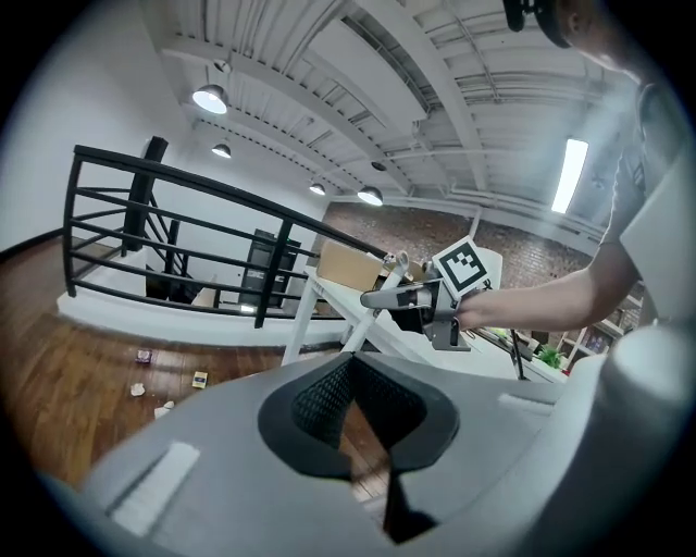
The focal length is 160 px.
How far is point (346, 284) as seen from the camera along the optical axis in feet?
2.002

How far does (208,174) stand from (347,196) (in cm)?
474.4

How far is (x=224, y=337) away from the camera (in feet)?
3.025

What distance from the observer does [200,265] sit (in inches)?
168.97

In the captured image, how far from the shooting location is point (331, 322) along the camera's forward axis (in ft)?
5.274

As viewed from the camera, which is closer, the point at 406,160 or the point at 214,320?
the point at 214,320

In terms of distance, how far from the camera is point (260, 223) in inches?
210.73

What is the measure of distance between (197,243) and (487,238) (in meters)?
7.475

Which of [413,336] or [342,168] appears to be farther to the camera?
[342,168]

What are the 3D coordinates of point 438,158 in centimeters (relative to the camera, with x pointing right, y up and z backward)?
(159.6, 206.1, -233.5)

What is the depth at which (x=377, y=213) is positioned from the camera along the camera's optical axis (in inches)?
183.02

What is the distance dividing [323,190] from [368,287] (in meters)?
5.089

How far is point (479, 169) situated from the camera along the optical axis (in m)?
1.782

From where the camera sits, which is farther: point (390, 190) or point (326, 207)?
point (326, 207)

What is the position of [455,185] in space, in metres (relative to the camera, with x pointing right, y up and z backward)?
(2.020, 1.692, -2.574)

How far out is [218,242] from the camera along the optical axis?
14.611ft

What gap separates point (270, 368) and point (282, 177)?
242.18 inches

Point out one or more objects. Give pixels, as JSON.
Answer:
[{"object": "small card", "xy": [200, 379]}]
